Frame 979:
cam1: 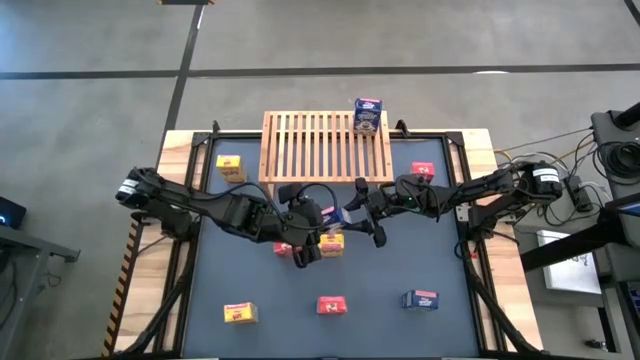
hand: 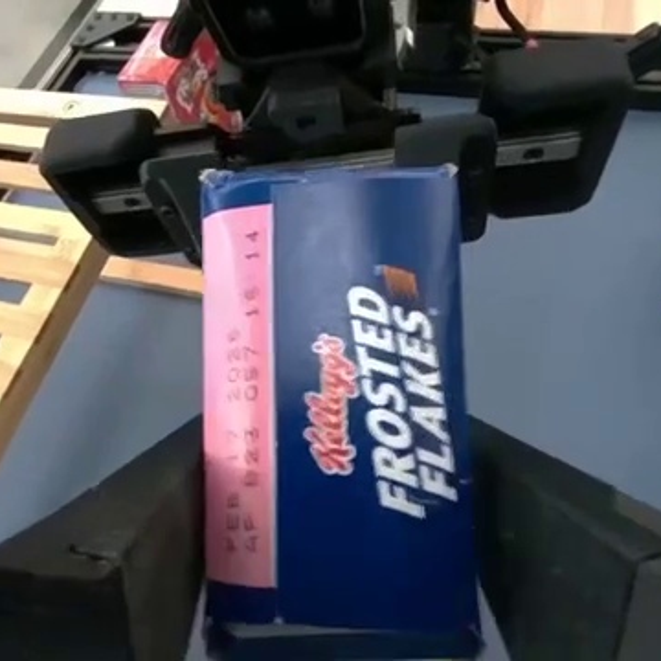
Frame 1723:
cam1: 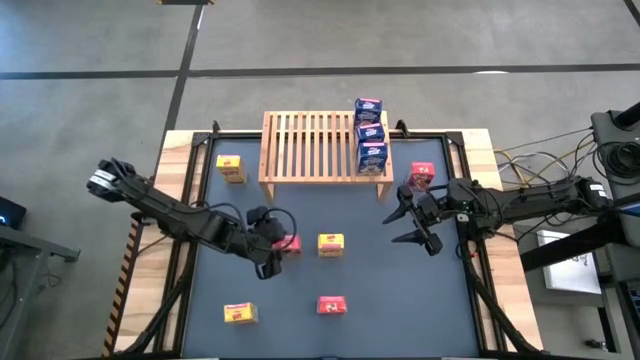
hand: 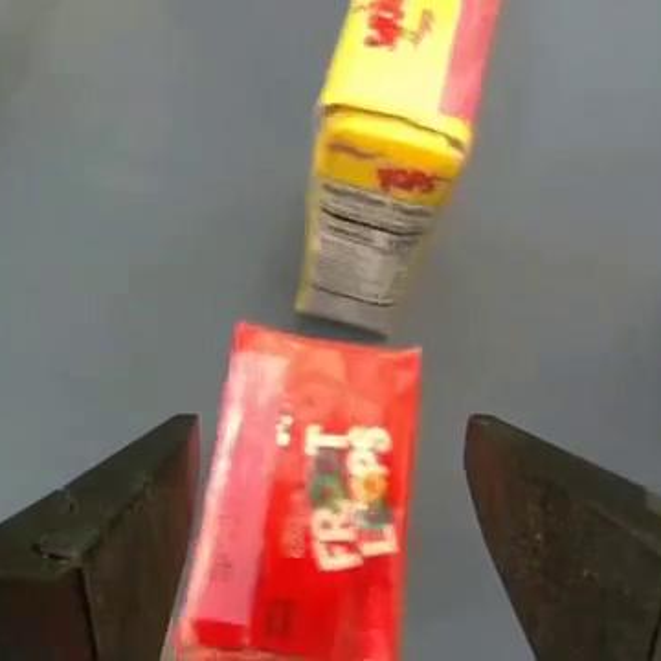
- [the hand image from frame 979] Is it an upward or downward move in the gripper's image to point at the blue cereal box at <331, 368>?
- up
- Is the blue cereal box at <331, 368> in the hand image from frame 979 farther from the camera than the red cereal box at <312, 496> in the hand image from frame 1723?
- no
